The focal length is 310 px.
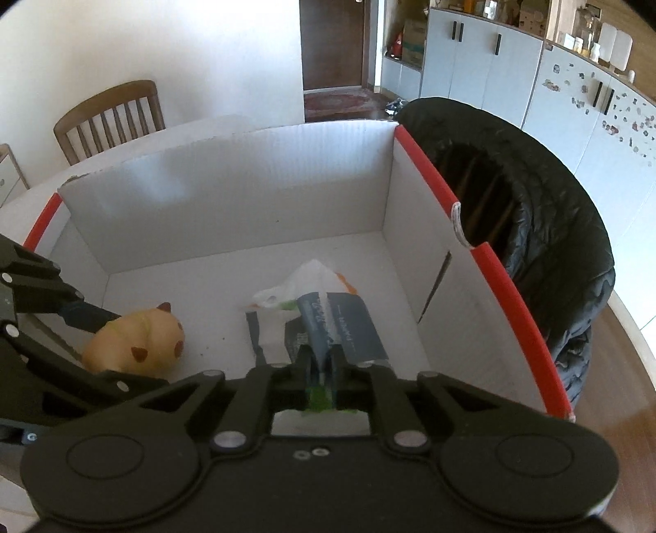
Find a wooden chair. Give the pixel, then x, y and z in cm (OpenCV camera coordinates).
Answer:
[106,100], at (-78.2, -65.2, 75.2)

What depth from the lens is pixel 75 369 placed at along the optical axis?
0.310ft

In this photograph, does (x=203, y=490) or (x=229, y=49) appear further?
(x=229, y=49)

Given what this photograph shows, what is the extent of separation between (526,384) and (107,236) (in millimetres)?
306

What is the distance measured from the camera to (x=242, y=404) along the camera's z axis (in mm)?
71

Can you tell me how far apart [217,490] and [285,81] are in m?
1.30

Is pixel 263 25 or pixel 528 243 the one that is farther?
pixel 263 25

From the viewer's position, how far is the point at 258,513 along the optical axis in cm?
3.6

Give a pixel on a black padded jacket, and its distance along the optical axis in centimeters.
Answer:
(545,222), 31.2 centimeters

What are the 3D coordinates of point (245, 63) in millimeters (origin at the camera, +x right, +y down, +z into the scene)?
(-290, -820, 916)

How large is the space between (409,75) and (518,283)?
8.077 feet

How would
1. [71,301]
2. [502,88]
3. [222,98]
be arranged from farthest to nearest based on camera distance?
[502,88] > [222,98] > [71,301]

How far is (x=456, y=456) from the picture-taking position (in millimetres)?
47

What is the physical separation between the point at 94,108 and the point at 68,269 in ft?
3.46

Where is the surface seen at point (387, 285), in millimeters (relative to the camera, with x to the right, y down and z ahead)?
(52, 4, 242)

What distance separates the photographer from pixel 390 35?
204.3 cm

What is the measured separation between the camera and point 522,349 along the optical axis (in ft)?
0.33

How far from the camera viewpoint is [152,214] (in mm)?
215

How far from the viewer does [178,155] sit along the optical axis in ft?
0.61
